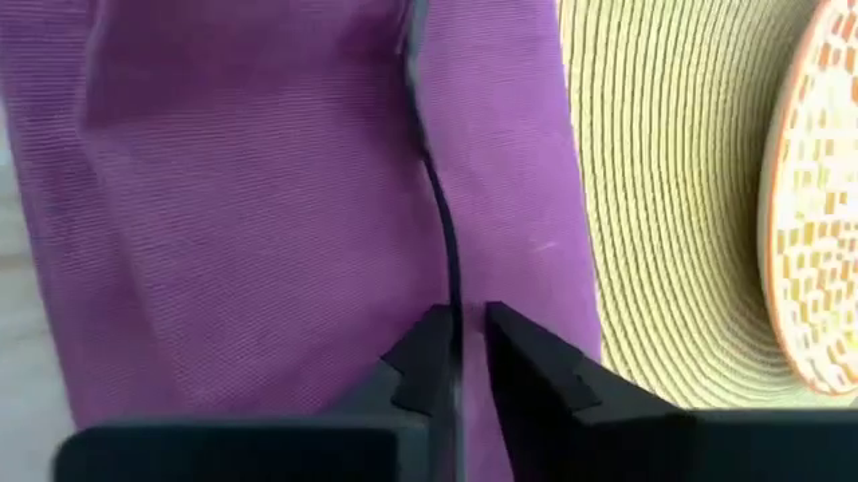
Horizontal alignment with the purple napkin at 241,201 requires moving which way, left or right?

I'm going with left.

Tell me the horizontal and vertical moves to align the end effector with the fork at 452,260. Use cm.

Slide 0.5 cm left and 1.4 cm up.

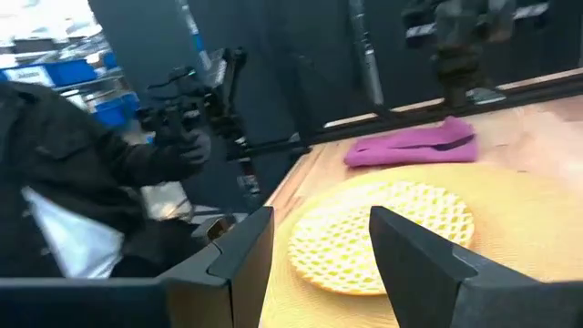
Horizontal alignment with the plate at 351,239 requires moving which way, left or right?

I'm going with right.

